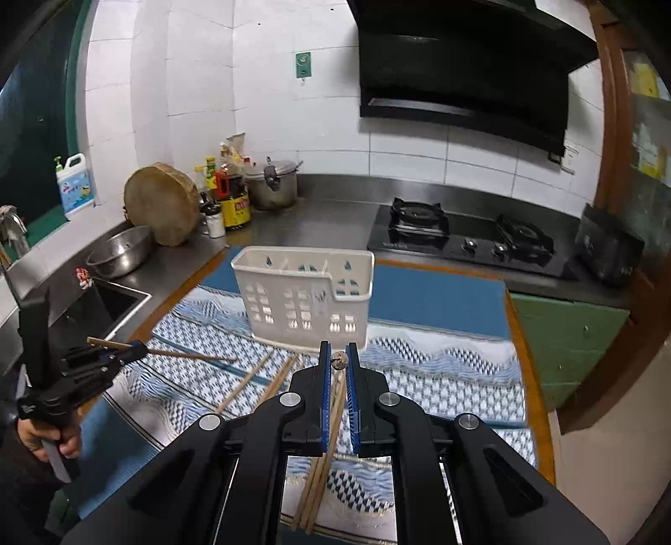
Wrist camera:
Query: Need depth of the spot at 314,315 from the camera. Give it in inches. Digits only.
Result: 14.0
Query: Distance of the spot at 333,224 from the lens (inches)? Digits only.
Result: 34.8
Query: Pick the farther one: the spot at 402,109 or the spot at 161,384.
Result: spot at 402,109
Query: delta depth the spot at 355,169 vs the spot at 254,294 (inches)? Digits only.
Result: 27.2
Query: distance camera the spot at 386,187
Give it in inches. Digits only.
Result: 40.8
